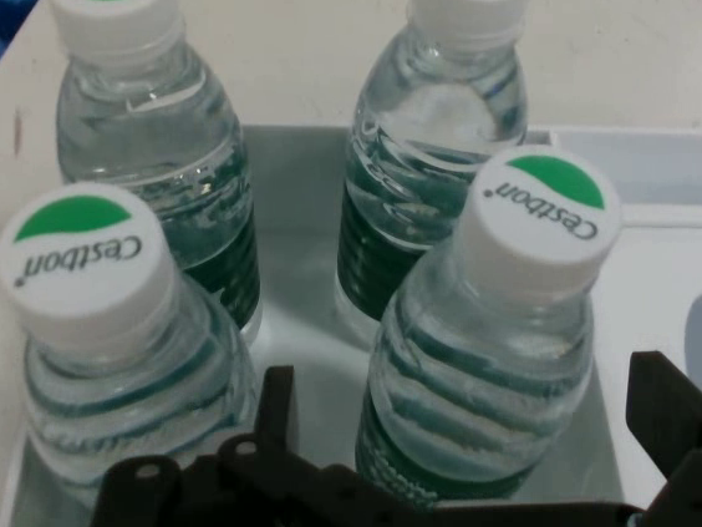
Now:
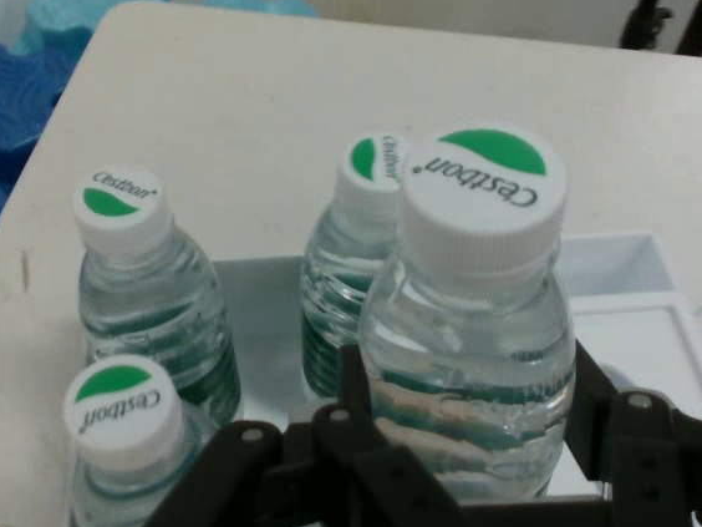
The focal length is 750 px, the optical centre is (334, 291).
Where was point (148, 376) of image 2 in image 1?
[127, 216]
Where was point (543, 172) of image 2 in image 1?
moved
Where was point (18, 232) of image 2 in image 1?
[12, 89]
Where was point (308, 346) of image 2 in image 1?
[347, 237]
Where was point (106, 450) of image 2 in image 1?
[53, 315]
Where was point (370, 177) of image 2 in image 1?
out of view
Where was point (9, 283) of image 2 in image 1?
out of view
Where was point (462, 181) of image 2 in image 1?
moved
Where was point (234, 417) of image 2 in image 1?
[249, 321]
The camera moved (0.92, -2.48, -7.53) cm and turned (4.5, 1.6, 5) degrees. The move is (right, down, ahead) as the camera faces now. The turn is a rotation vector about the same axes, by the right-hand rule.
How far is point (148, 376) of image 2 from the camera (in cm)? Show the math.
In image 1: (127, 216)
Lens distortion: small
Without the rotation = (127, 216) rotated by (-4.5, -1.6, -5) degrees = (102, 294)
Shift in y = 294 - 376 = -82 px
Pixels from centre = 294 - 291 = 3 px
Depth = (focal length · move down - pixels from centre · move ahead) / shift = (750 · (-2.48) - 3 · (-7.53)) / (-82) = (-1860 - (-22.59)) / (-82) = -1837.41 / (-82) = 22.4 cm
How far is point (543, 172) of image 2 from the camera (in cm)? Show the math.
In image 1: it moved, so can't triangulate
Estimated depth ≈ 14.7 cm
